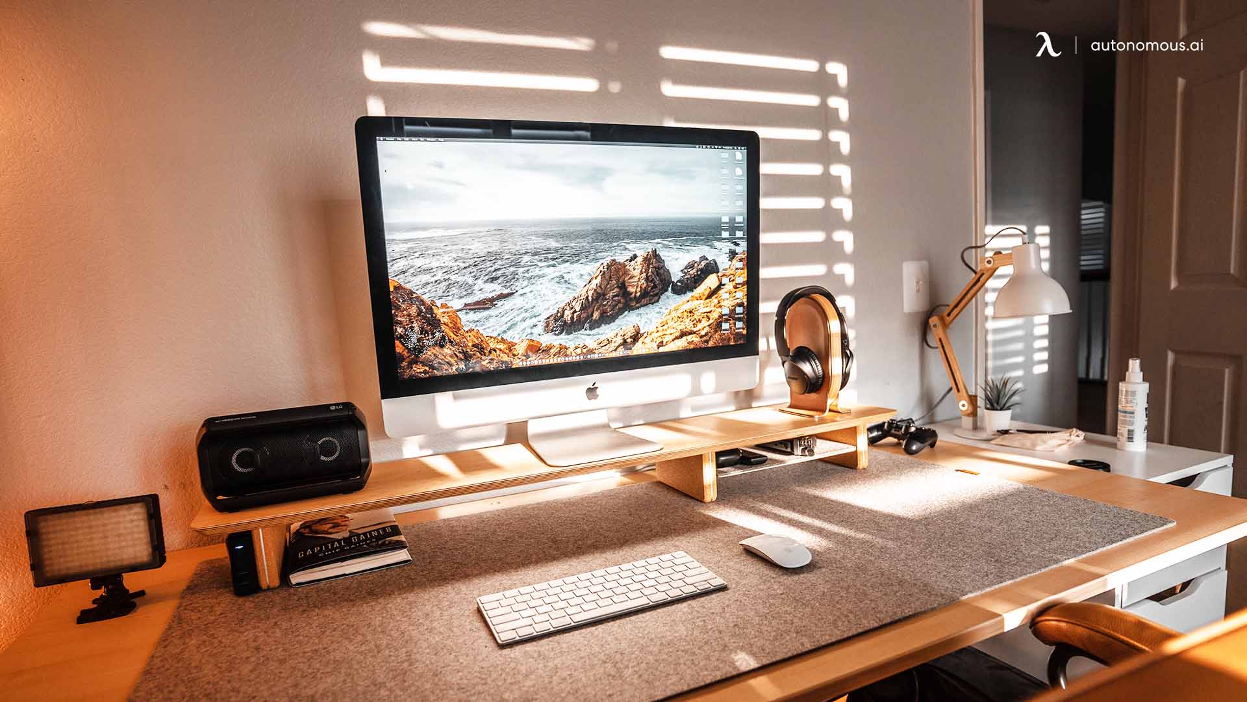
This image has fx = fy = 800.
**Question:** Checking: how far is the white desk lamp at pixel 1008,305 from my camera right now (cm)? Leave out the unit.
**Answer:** 155.9

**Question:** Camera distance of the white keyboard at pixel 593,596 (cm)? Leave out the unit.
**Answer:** 95.1

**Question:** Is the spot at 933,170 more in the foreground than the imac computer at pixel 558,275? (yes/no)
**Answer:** no

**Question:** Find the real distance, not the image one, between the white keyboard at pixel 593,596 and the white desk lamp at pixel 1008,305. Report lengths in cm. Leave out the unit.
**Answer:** 106.1

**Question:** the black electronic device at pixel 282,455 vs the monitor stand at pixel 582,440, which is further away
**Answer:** monitor stand

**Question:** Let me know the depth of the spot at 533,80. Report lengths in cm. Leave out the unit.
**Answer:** 139.8

